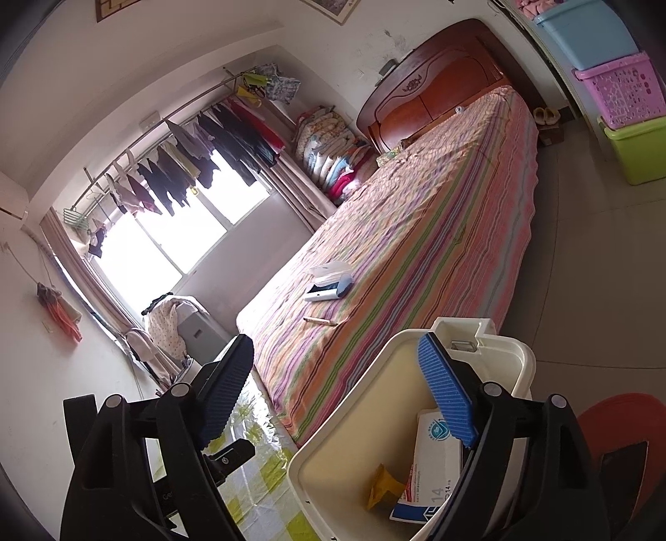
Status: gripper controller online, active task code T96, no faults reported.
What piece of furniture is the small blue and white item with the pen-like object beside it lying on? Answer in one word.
Bed

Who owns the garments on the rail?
The photo can't tell me who owns them.

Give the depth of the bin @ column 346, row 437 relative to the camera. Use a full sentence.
From the viewpoint of this photo, the bin @ column 346, row 437 is 236 millimetres away.

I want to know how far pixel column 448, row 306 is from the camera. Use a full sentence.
The image puts pixel column 448, row 306 at a depth of 489 millimetres.

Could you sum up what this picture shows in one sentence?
A tilted view of a bedroom shows a bed with a striped cover, laundry hanging by a bright window, and black gripper jaws with blue pads in front of a cream container.

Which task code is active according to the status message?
The active task code is T96.

